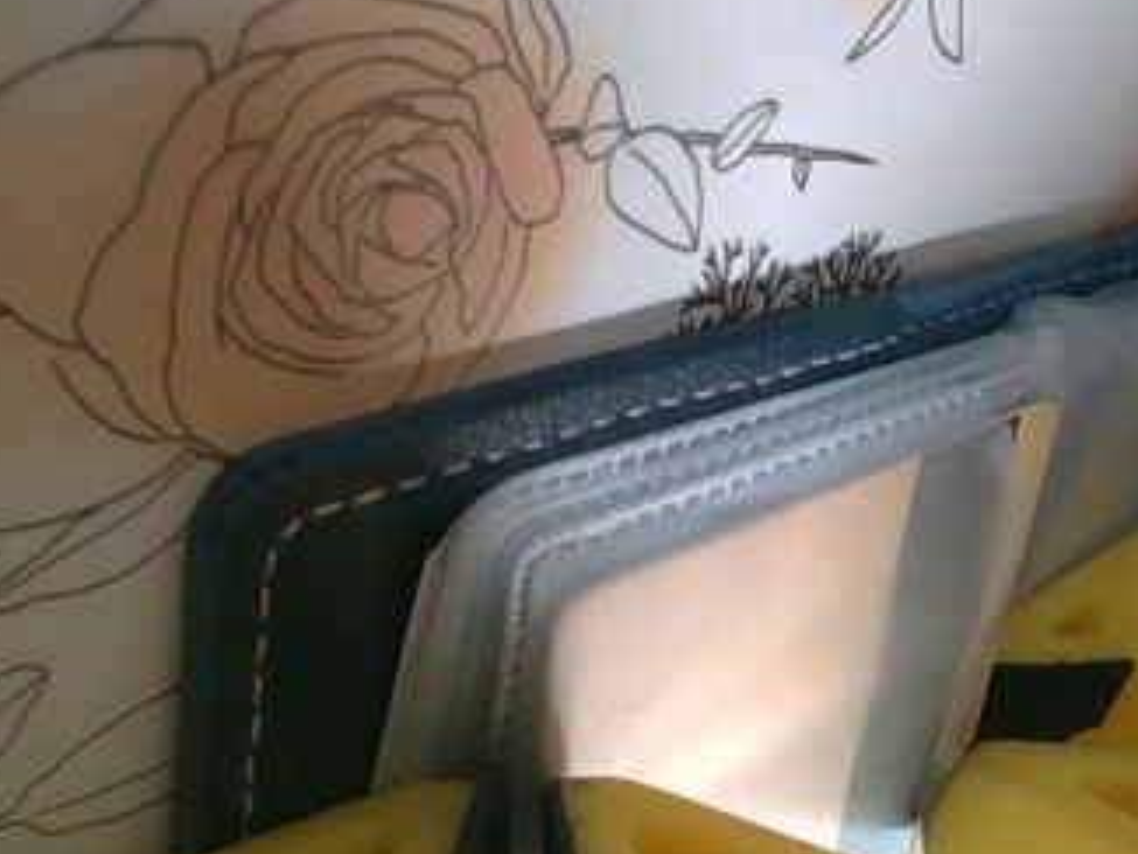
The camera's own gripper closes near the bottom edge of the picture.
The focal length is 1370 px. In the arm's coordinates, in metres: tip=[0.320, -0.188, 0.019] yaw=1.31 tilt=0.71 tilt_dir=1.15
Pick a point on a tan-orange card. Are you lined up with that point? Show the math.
Tan-orange card: pixel (775, 631)
Going straight down, the gripper lands at: (514, 837)
Offset right in the image ≈ 0.022 m
Offset up in the image ≈ 0.008 m
Image right, in the arm's axes = (cos(yaw), sin(yaw)) = (cos(1.31), sin(1.31)) = (0.258, 0.966)
Image up, in the arm's axes = (-sin(yaw), cos(yaw)) = (-0.966, 0.258)
Move = offset right × image right + offset up × image up = 0.022 × (0.258, 0.966) + 0.008 × (-0.966, 0.258) = (-0.002, 0.023) m
New position = tip + move = (0.320, -0.188) + (-0.002, 0.023) = (0.318, -0.165) m
Length of the move = √((-0.002)² + 0.023²) = 0.023 m
Lined up (within 0.02 m)? 0.023 ≥ 0.02, so no
